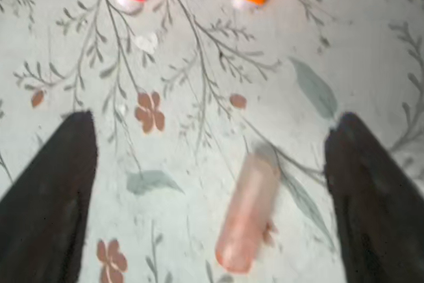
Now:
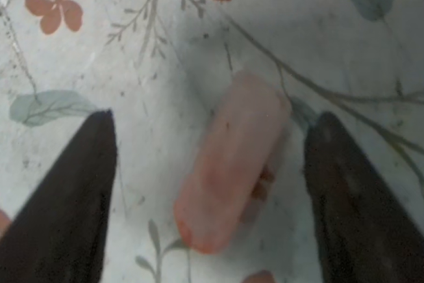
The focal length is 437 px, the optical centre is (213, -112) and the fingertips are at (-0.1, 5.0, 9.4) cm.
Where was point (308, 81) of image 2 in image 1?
[292, 160]
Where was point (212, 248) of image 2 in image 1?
[236, 268]
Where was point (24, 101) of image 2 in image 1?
[134, 178]
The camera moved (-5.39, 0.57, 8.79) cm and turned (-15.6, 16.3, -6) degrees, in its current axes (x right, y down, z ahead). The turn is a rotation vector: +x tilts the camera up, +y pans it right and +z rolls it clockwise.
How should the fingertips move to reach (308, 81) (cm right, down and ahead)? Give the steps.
Match in image 1: (292, 160)
Lens distortion: small
Corrected for the turn = (292, 160) rotated by (15.6, -16.3, 6) degrees = (145, 15)
Disparity in x = 145 − 308 = -163 px
Pixels from centre = 145 − 213 = -68 px
Depth = (focal length × move right − pixels from centre × move ahead) ÷ disparity = (437 × (-5.39) − (-68) × 8.79) ÷ (-163) = (-2355.43 − (-597.72)) ÷ (-163) = -1757.71 ÷ (-163) = 10.8 cm
Right of the camera ≈ 2.4 cm
Down from the camera ≈ 4.5 cm
From the fingertips = (right, down, depth) − fingertips = (2.4, 4.5, 10.8) − (-0.1, 5.0, 9.4) = (2.5, -0.5, 1.4) cm
If I closed now, would that point be between the fingertips? maybe
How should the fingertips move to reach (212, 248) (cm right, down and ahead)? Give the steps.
Match in image 1: (236, 268)
Lens distortion: small
Corrected for the turn = (236, 268) rotated by (15.6, -16.3, 6) degrees = (87, 98)
Disparity in y = 98 − 248 = -150 px
Pixels from centre = 98 − (-112) = 210 px
Depth = (focal length × move down − pixels from centre × move ahead) ÷ disparity = (437 × 0.57 − 210 × 8.79) ÷ (-150) = (249.09 − 1845.9) ÷ (-150) = -1596.81 ÷ (-150) = 10.6 cm
Right of the camera ≈ 0.0 cm
Down from the camera ≈ 8.2 cm
From the fingertips = (right, down, depth) − fingertips = (0.0, 8.2, 10.6) − (-0.1, 5.0, 9.4) = (0.1, 3.2, 1.2) cm
If I closed now, would that point be between the fingertips? no
